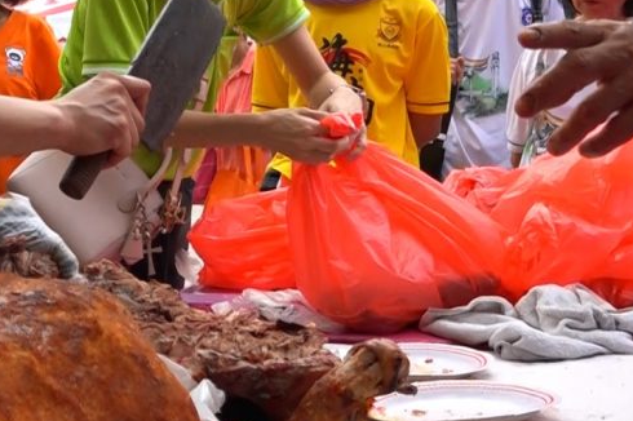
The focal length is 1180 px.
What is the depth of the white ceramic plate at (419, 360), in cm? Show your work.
Edges: (339, 356), (488, 356)
True size ≈ 33.8 cm
Size in pixels = 488 − 339 = 149 px
Distance = focal length × true size / size in pixels = 1180 × 33.8 / 149 = 267.7 cm
